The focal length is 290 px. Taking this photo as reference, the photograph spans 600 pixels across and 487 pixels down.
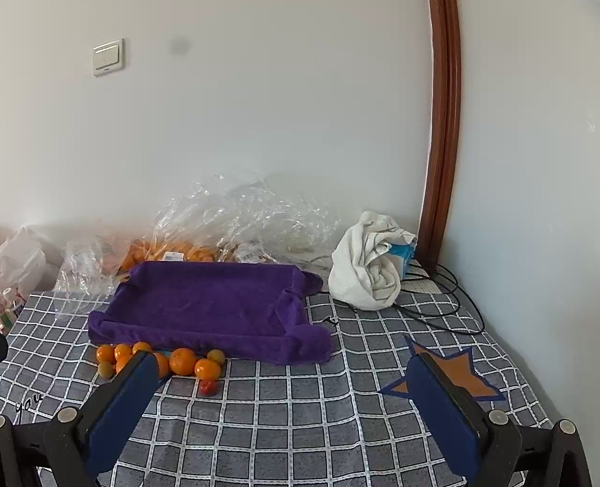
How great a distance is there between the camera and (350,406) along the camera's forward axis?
318mm

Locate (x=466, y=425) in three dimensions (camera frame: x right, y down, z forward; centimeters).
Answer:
(5.0, 5.1, 6.2)

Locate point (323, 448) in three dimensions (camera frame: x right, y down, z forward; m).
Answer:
(0.030, 0.229, 0.269)

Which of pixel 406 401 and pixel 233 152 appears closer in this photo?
pixel 406 401

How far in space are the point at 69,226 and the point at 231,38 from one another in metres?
0.65

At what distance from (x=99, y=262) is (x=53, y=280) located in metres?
0.27

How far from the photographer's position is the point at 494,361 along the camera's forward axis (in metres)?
0.38

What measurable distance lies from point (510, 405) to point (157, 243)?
765mm

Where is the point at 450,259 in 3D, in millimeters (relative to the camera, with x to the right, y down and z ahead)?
(386, 34, 674)

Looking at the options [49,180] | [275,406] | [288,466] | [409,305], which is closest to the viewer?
[288,466]

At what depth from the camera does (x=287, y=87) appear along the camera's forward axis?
0.58m

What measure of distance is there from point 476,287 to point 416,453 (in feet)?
1.42

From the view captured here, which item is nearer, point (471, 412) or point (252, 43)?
point (471, 412)

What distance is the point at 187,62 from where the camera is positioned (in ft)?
1.73

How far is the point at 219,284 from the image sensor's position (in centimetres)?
55.6

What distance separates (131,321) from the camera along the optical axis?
17.30 inches

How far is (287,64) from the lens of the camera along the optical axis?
56.0cm

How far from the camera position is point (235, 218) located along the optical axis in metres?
0.65

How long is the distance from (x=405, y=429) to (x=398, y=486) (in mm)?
79

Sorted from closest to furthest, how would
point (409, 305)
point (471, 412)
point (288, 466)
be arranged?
1. point (471, 412)
2. point (288, 466)
3. point (409, 305)

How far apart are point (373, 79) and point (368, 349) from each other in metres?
0.58

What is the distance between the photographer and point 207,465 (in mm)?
240
